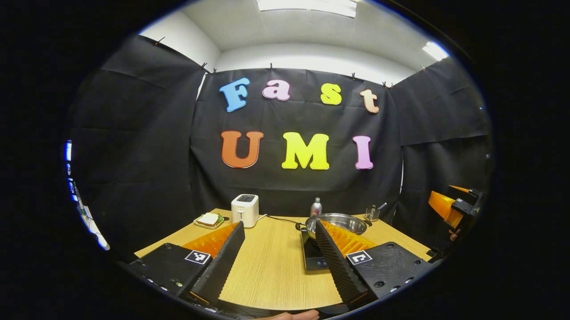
> The toaster at <245, 210> — depth?
[1] 637mm
[2] 1281mm
[3] 2575mm
[4] 5177mm
1
> Now find how far the plate at <219, 222> is from the pot at <340, 221>.
[1] 600mm
[2] 1178mm
1
> Estimate the distance between the camera and the pot at <340, 221>.
[1] 557mm
[2] 1175mm
1
> Which is at a greater distance from the camera, the cooktop at <314, 255> or the small holder at <372, 213>?
[1] the small holder
[2] the cooktop
1
> depth of the bottle at <315, 207>
[1] 1373mm
[2] 2694mm
[3] 700mm
3
